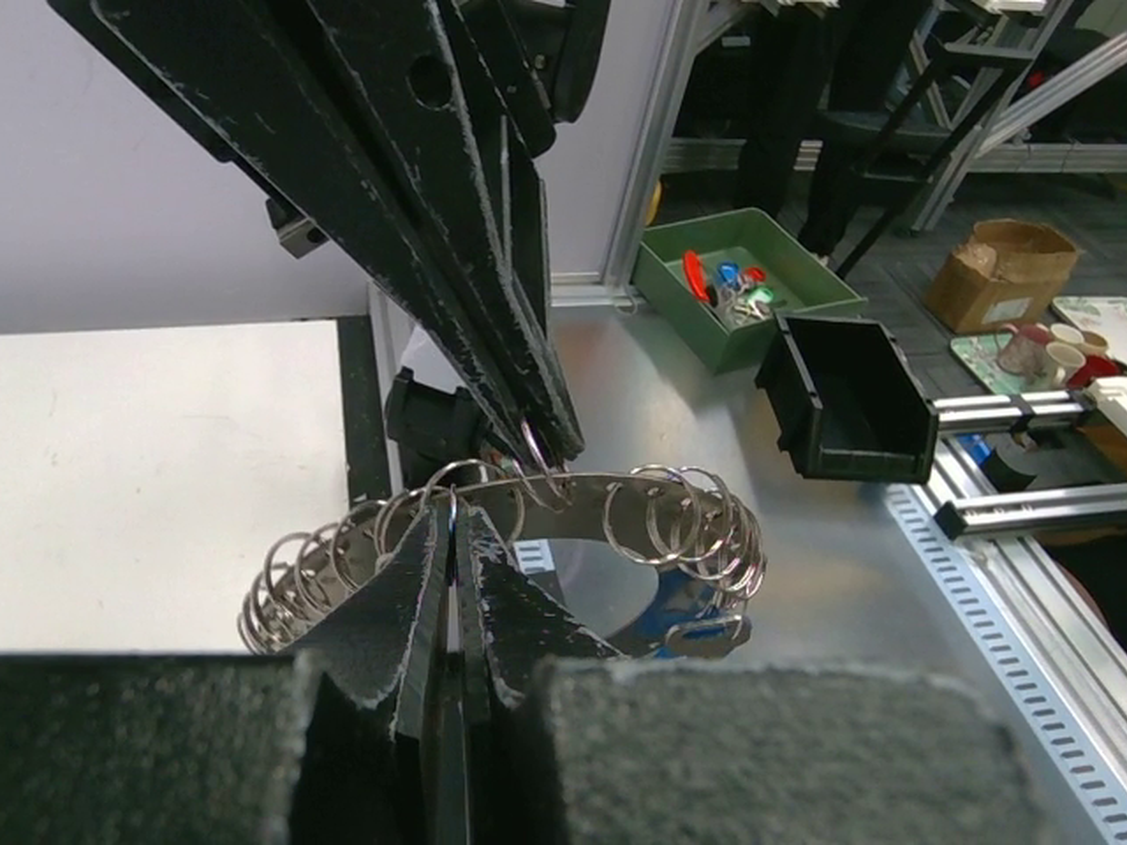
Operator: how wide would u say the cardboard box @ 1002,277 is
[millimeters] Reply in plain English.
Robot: The cardboard box @ 1002,277 measures 399 millimeters across.
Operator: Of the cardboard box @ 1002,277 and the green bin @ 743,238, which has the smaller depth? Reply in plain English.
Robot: Measured from the camera, the closer of the cardboard box @ 1002,277 and the green bin @ 743,238 is the green bin.
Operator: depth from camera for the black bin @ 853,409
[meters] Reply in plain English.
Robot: The black bin @ 853,409 appears at a camera distance of 0.794 meters.
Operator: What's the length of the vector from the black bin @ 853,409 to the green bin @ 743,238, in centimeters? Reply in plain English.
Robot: distance from the black bin @ 853,409 to the green bin @ 743,238 is roughly 29.1 centimeters
